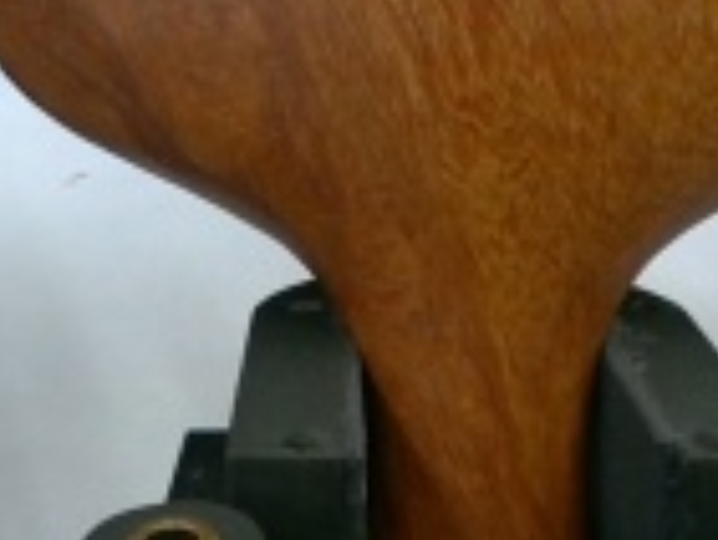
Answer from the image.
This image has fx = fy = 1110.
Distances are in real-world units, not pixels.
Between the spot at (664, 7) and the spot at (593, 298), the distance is 2.3cm.
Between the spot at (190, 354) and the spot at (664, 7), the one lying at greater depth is the spot at (190, 354).
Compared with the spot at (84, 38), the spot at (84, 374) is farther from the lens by 19.3cm.
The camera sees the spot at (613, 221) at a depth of 9.1cm.
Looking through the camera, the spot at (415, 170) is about 8.9cm away.
